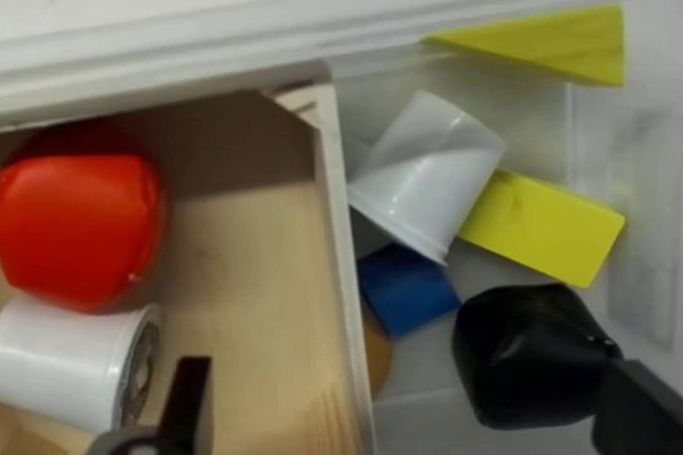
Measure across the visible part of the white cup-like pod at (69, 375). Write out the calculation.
Real size ~ 3.6 cm
Edge pixels: (66, 425), (73, 312)
Apparent size = sqrt((73 - 66)**2 + (425 - 312)**2) = 113 px
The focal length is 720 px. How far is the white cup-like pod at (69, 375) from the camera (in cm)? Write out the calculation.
Distance from the camera = focal length * real size / apparent size = 720 * 3.6 / 113 = 22.9 cm
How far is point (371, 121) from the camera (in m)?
0.268
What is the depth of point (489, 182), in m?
0.264
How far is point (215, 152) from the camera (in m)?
0.235
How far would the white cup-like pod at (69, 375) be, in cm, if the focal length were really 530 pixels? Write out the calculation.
Distance from the camera = focal length * real size / apparent size = 530 * 3.6 / 113 = 16.9 cm
